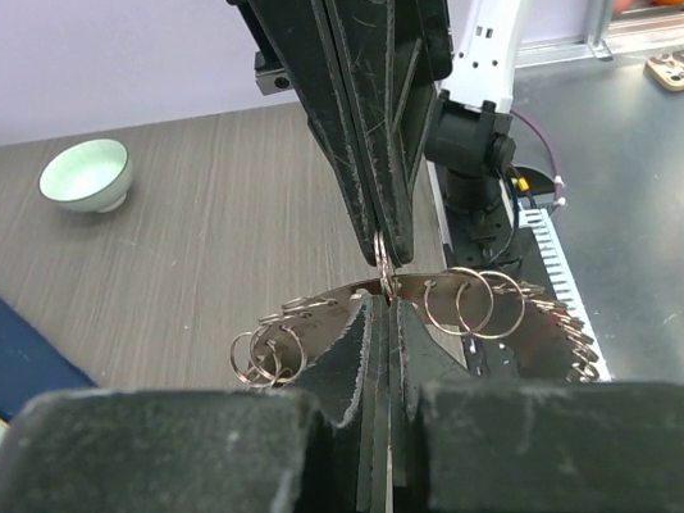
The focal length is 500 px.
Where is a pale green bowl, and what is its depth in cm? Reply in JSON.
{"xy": [87, 178], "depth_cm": 65.0}
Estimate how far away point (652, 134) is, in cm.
64.3
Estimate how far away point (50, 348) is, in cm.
53.0
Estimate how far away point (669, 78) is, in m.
0.687
